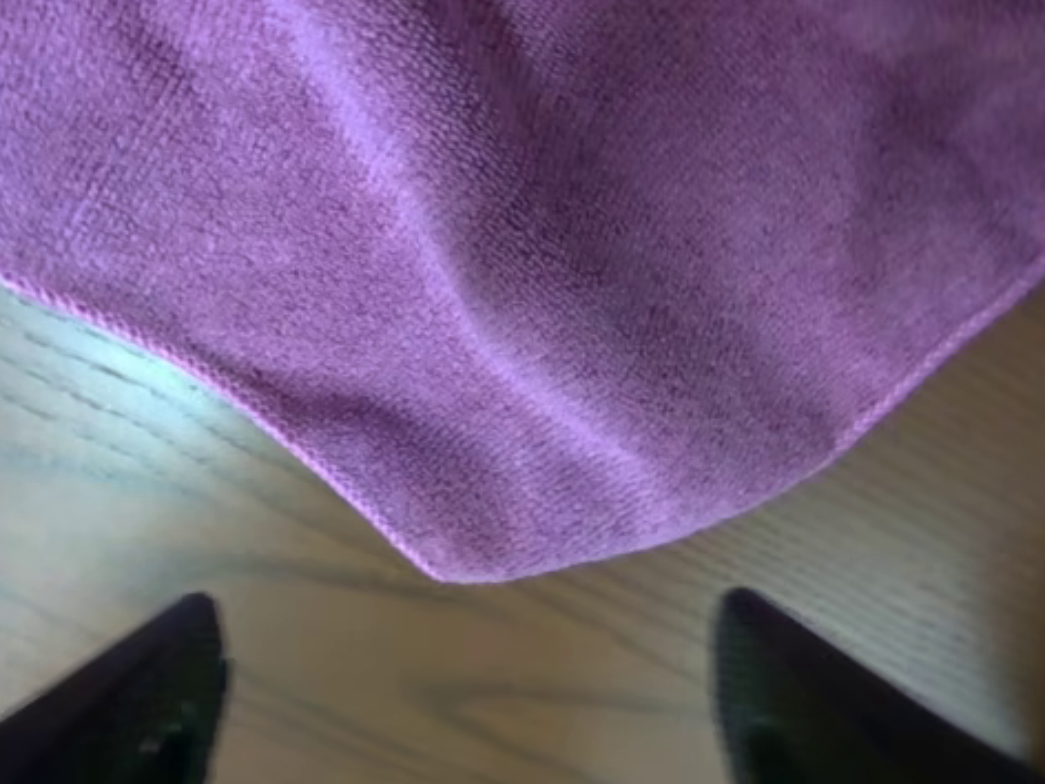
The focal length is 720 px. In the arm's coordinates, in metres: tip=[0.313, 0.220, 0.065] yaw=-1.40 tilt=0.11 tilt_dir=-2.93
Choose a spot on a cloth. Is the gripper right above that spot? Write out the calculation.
Cloth: at (565, 240)
Spot straight below the gripper: (458, 377)
Offset right in the picture ≈ 0.020 m
Offset up in the picture ≈ 0.030 m
Picture right, in the arm's axes = (cos(yaw), sin(yaw)) = (cos(-1.40), sin(-1.40)) = (0.170, -0.985)
Picture up, in the arm's axes = (-sin(yaw), cos(yaw)) = (0.985, 0.170)
Move = offset right × picture right + offset up × picture up = 0.020 × (0.170, -0.985) + 0.030 × (0.985, 0.170) = (0.033, -0.015) m
New position = tip + move = (0.313, 0.220) + (0.033, -0.015) = (0.346, 0.205) m
Distance to move = √(0.033² + (-0.015)²) = 0.036 m
Lined up (within 0.02 m)? 0.036 ≥ 0.02, so no
